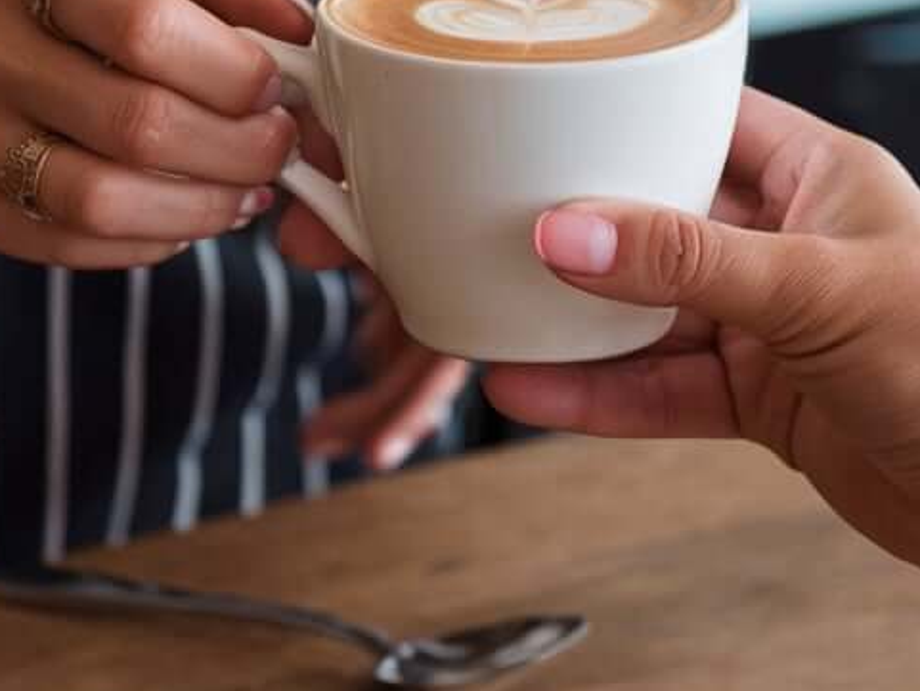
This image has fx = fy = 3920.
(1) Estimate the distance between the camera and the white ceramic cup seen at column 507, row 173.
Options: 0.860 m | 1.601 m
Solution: 0.860 m
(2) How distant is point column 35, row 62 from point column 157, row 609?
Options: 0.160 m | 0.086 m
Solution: 0.160 m
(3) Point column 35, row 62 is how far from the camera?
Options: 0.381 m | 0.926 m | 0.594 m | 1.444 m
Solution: 0.926 m
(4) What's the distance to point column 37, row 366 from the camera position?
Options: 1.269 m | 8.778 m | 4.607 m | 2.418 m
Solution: 1.269 m
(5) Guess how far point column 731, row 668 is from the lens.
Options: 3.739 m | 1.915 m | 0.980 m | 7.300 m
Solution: 0.980 m
